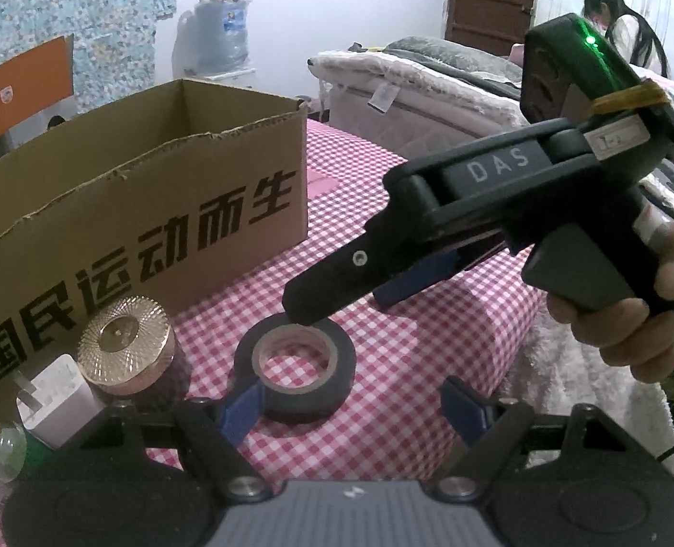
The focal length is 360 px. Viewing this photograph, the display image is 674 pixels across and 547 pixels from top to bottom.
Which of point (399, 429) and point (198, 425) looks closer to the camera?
point (198, 425)

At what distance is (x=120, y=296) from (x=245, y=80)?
1705 mm

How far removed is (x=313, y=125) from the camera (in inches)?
18.74

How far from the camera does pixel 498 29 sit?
2.108m

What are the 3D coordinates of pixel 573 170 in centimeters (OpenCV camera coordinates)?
(7.8, -3.6, 9.8)

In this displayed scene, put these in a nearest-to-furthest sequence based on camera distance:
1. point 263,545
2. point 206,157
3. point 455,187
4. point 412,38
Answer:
point 263,545, point 455,187, point 206,157, point 412,38

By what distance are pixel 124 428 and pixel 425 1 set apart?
10.104ft

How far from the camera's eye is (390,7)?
78.55 inches

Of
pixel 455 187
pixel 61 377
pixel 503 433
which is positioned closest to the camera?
pixel 503 433

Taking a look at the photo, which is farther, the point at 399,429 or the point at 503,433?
the point at 399,429

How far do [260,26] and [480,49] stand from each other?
1.779 metres

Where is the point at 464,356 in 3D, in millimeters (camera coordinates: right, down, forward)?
(75, 48, 197)

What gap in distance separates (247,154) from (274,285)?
90 millimetres

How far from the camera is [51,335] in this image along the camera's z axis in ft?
0.498

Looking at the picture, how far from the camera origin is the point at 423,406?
17.4 cm

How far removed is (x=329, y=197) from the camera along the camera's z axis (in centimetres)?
32.8

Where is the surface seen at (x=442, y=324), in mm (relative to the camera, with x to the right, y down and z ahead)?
(66, 31, 215)

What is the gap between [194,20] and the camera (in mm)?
1315

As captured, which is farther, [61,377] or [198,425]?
[61,377]

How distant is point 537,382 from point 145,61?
6.286ft

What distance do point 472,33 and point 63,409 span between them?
10.505 feet

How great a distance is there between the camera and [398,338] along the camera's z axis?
0.209 metres

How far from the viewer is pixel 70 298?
0.154 metres
